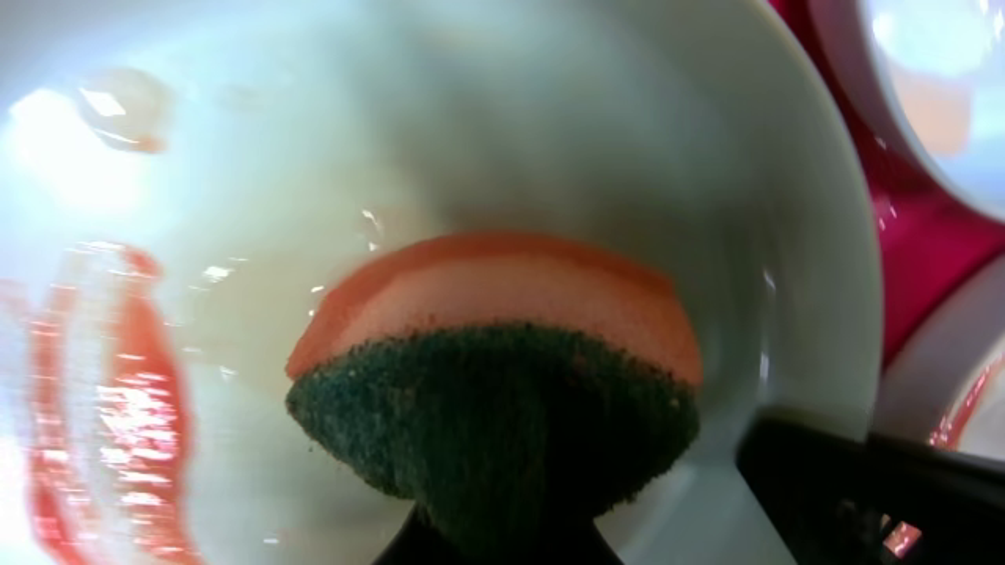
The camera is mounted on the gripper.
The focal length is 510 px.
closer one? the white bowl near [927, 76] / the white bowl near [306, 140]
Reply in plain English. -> The nearer to the camera, of the white bowl near [927, 76] and the white bowl near [306, 140], is the white bowl near [306, 140].
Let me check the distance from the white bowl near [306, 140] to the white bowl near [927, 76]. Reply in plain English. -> The estimated distance from the white bowl near [927, 76] to the white bowl near [306, 140] is 5.0 inches.
